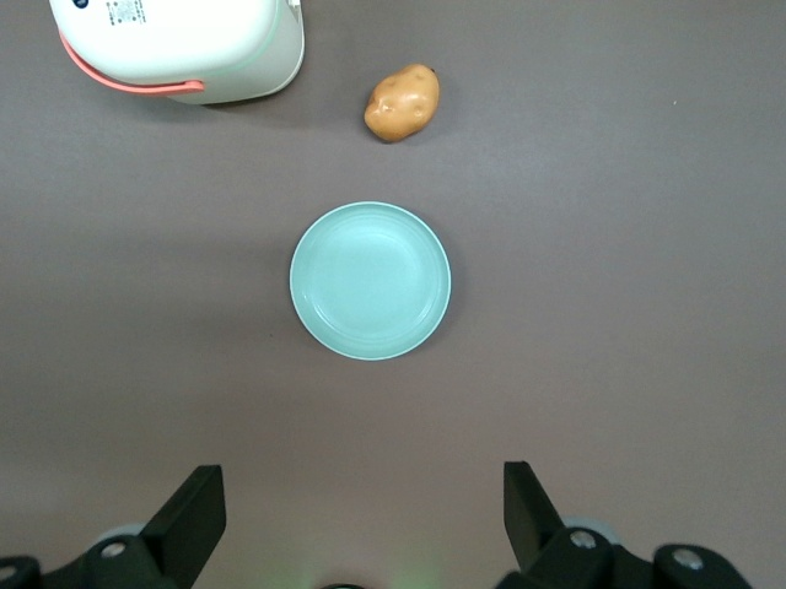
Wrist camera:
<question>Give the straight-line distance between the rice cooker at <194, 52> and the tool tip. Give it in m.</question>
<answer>Approx. 0.401 m</answer>
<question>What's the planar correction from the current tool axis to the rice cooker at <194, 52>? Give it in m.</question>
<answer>Left by 0.168 m, up by 0.230 m</answer>
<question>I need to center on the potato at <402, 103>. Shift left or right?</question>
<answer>Right</answer>
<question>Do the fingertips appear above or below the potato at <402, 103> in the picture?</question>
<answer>Below</answer>
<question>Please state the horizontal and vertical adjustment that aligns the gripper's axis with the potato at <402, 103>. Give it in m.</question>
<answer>Right by 0.012 m, up by 0.214 m</answer>
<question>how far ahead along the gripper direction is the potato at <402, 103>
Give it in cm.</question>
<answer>Approx. 38.8 cm</answer>
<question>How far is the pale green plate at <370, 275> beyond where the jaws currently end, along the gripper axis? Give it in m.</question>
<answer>Approx. 0.448 m</answer>
